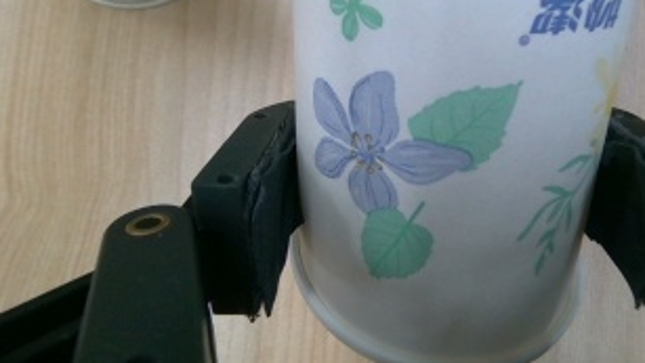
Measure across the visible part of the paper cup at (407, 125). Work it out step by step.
True span ≈ 5.2 cm
Opposite edges: (297, 125), (606, 125)
Span in the image = 606 - 297 = 309 px
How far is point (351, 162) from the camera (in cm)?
7.3
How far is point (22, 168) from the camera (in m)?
0.171
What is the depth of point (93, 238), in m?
0.170
